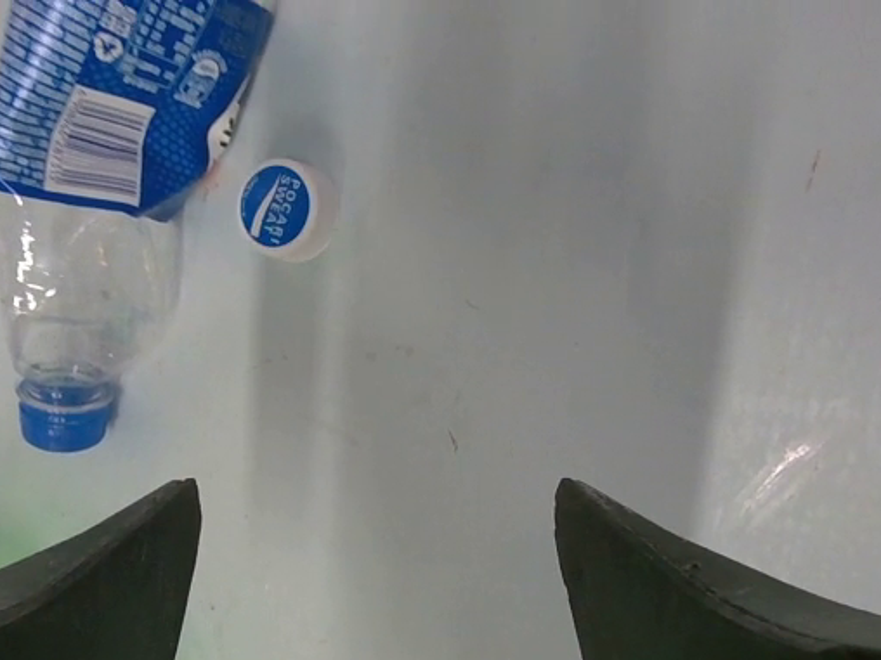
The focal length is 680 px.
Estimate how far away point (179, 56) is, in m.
0.190
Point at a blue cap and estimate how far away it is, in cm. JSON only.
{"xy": [66, 418], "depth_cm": 24.1}
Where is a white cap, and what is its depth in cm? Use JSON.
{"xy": [288, 208], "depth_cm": 20.8}
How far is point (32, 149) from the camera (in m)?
0.188
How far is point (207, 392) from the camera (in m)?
0.245
